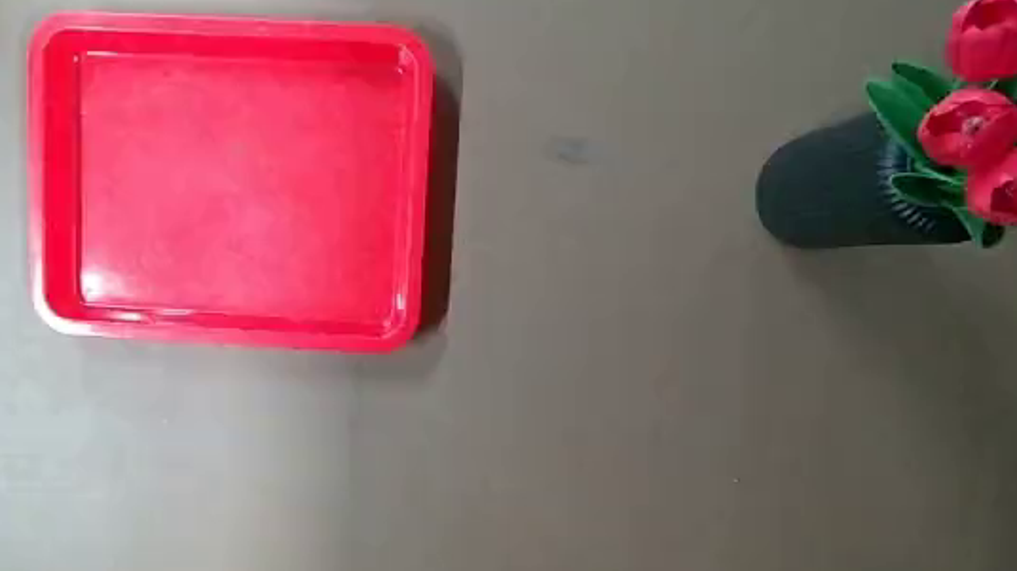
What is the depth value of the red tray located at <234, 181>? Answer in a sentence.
From the viewpoint of this photo, the red tray located at <234, 181> is 63.1 cm away.

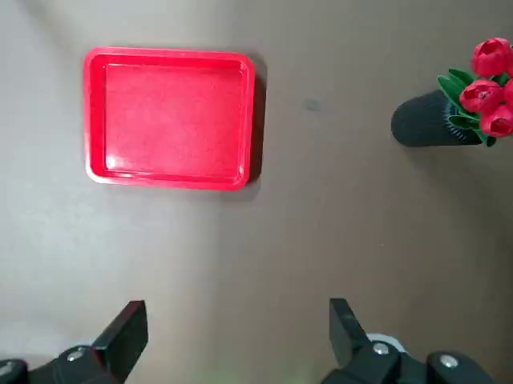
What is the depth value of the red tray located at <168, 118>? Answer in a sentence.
From the viewpoint of this photo, the red tray located at <168, 118> is 63.1 cm away.

